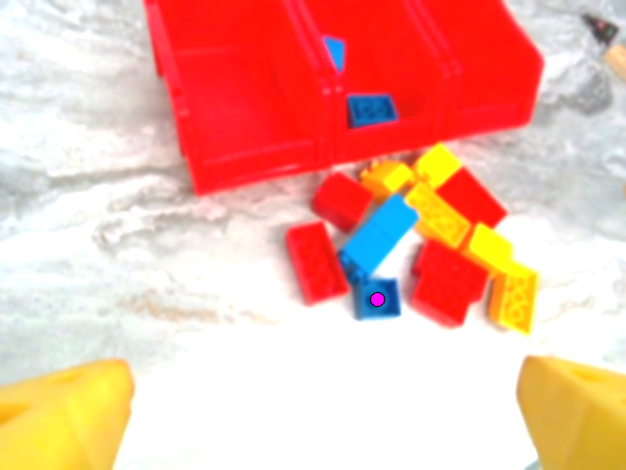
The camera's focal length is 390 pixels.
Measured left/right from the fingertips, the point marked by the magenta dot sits two inches right.
